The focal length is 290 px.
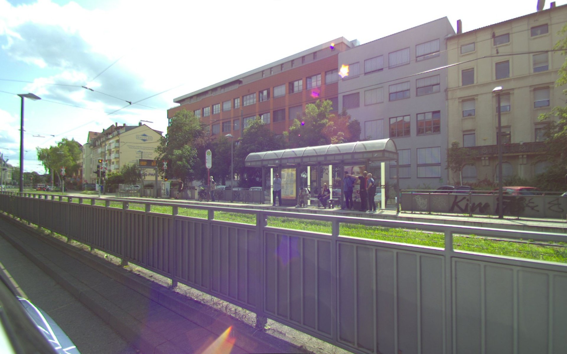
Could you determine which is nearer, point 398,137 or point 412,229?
point 412,229

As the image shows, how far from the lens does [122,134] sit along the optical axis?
7818 centimetres

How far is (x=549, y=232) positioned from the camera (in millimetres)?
7907

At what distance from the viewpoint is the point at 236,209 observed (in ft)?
53.4

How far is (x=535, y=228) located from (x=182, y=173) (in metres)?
34.2

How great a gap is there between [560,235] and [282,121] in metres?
44.9

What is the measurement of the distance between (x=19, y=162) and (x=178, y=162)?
27164 millimetres

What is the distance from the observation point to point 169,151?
46243 millimetres

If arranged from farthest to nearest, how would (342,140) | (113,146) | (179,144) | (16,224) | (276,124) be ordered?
(113,146), (276,124), (179,144), (342,140), (16,224)

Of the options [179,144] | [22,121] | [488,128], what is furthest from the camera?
[179,144]

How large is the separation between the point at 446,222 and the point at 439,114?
3694 centimetres

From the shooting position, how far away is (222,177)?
42.1 meters

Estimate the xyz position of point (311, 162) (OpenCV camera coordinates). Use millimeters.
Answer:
(1565, -610, 14099)

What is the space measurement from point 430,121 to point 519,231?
1497 inches

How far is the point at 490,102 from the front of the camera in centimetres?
3146

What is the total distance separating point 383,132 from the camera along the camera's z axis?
39071 mm

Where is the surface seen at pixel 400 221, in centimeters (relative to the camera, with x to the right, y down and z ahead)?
(432, 158, 1051)

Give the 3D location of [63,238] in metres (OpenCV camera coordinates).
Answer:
(-4.67, 1.32, 6.38)

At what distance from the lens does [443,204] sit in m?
11.8

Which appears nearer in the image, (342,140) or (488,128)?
(342,140)

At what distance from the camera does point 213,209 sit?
57.8ft

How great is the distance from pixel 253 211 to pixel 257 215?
420 mm

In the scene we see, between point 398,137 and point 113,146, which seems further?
point 113,146
